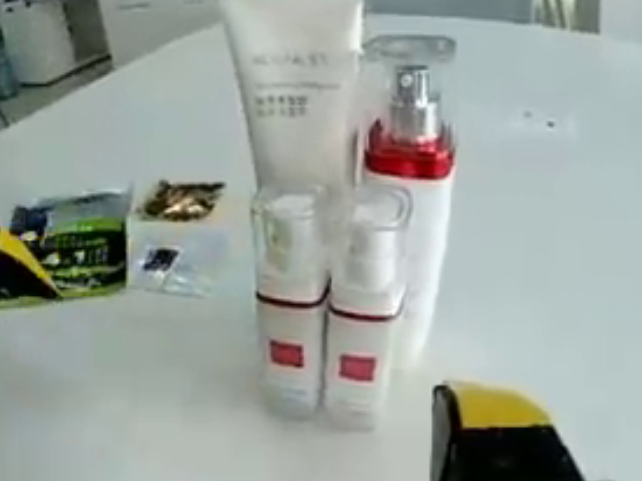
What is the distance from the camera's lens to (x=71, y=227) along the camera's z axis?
1.220 ft

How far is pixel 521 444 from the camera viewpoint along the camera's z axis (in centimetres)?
8.3

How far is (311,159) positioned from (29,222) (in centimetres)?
30.5

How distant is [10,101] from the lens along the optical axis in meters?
2.99

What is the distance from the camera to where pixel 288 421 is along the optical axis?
238 mm

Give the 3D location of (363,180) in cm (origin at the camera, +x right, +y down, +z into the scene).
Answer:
(1.8, -2.4, 20.7)

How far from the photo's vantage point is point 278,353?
0.689 ft

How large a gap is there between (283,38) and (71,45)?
382.2 centimetres

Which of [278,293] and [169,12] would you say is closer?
[278,293]

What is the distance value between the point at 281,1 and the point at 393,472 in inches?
8.34

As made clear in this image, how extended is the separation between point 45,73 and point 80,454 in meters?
3.69

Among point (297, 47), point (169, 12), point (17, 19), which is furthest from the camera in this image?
point (17, 19)

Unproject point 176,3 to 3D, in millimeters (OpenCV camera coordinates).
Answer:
(-765, -1347, 2468)

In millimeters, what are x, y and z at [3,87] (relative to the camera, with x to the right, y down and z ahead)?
(-2364, -1157, 3023)

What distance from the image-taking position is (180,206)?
40.5cm

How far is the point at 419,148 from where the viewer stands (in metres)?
0.19

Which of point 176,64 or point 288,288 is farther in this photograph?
point 176,64

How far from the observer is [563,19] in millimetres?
2263

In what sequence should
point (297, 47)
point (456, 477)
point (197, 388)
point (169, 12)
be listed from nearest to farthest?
point (456, 477) < point (297, 47) < point (197, 388) < point (169, 12)

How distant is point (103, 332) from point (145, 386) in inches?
2.23

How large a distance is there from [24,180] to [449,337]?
442 millimetres

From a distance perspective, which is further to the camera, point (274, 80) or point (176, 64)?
point (176, 64)

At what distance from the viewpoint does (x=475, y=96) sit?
589 mm
